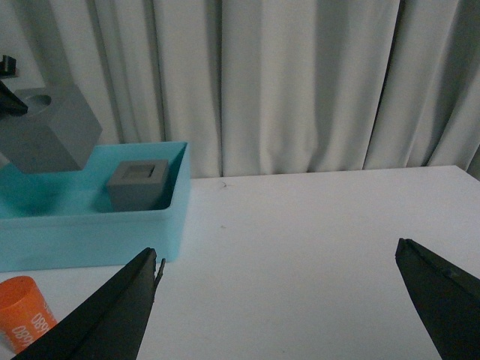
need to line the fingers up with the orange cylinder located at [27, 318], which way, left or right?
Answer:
Left
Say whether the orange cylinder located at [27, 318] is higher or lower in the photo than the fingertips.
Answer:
Lower
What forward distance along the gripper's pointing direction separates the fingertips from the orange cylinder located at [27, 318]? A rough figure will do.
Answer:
12 cm
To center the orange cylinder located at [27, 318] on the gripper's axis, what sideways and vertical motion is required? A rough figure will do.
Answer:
24 cm left and 21 cm down
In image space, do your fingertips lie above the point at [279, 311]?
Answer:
Yes
